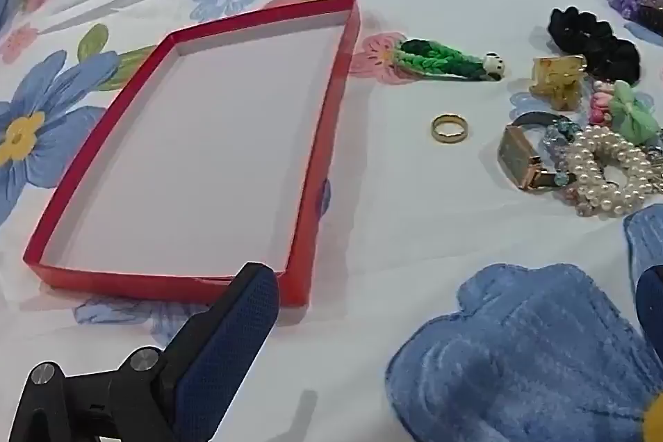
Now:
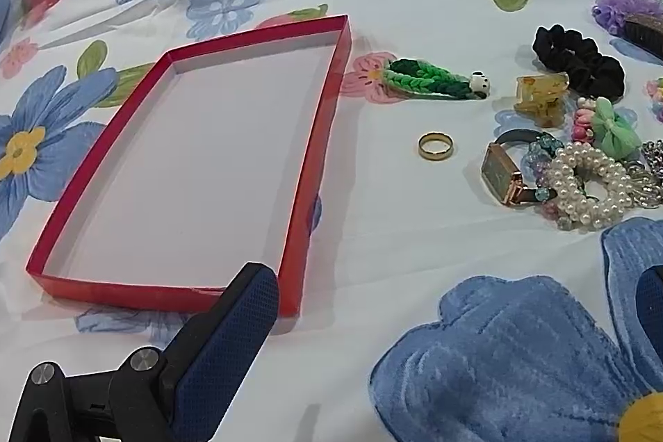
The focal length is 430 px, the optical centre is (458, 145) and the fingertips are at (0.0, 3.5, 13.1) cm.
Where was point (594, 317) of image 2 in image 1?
[618, 308]
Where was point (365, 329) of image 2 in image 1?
[380, 320]
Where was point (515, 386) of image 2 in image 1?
[539, 380]
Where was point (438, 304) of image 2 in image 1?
[456, 294]
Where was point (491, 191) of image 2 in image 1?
[508, 175]
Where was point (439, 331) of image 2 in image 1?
[459, 323]
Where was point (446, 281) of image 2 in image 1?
[465, 270]
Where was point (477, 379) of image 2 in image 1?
[499, 374]
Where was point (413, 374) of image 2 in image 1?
[433, 369]
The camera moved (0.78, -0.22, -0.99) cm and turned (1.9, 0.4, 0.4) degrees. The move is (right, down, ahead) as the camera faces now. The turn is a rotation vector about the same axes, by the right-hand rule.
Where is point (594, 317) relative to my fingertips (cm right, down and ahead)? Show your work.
Same point in image 1: (618, 308)
Lens distortion: too large to triangulate
Depth: about 17.2 cm
Right of the camera: about 6.0 cm
Down from the camera: about 7.6 cm
From the fingertips = (right, down, depth) - fingertips = (6.0, 7.6, 17.2) - (0.0, 3.5, 13.1) = (6.0, 4.1, 4.1) cm
Would closing now pinch that exact spot? no
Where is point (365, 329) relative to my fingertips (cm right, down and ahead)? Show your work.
Same point in image 1: (380, 320)
Lens distortion: too large to triangulate
Depth: about 17.9 cm
Right of the camera: about -4.2 cm
Down from the camera: about 8.3 cm
From the fingertips = (right, down, depth) - fingertips = (-4.2, 8.3, 17.9) - (0.0, 3.5, 13.1) = (-4.2, 4.8, 4.8) cm
Would closing now pinch that exact spot? no
